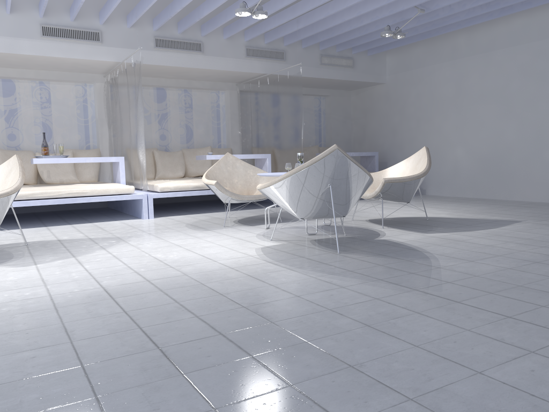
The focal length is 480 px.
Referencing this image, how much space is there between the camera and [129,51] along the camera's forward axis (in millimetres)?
6350

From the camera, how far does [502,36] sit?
671 cm

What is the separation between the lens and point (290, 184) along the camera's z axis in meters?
3.41

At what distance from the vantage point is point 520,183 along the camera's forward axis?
21.8 ft

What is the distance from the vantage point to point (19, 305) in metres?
2.27

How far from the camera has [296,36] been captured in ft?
23.8

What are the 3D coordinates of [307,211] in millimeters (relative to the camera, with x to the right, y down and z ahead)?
(245, 38, 3534)

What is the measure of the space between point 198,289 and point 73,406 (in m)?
1.18

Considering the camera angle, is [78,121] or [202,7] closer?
[202,7]

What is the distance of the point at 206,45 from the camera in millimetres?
6898

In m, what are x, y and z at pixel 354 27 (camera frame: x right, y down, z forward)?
(1.12, -2.49, 6.62)

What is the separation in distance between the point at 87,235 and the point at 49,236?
14.3 inches

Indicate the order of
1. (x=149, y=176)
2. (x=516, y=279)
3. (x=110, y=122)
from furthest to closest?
(x=149, y=176)
(x=110, y=122)
(x=516, y=279)

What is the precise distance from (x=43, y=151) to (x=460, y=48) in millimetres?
6153

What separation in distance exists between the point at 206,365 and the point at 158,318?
546 mm

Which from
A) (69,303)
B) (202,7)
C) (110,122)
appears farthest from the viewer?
(110,122)

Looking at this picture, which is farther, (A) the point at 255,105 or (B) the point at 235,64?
(A) the point at 255,105

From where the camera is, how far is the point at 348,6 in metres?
5.65

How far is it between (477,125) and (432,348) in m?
6.29

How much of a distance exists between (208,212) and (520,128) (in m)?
4.44

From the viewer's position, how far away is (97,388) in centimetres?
142

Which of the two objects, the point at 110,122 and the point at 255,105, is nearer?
the point at 110,122

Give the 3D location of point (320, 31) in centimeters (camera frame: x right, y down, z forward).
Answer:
(66, -248, 674)
